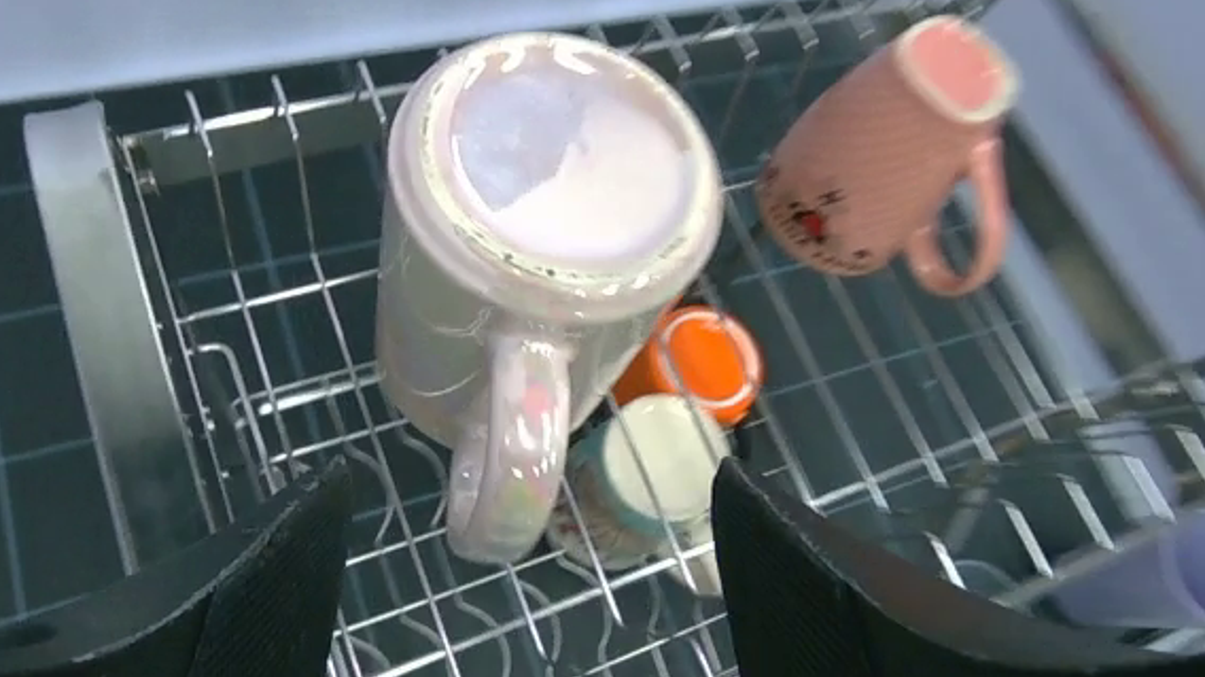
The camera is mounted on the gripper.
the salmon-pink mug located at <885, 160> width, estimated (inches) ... 3
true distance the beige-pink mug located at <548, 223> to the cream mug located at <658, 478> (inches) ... 12
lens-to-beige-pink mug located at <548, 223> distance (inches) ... 8
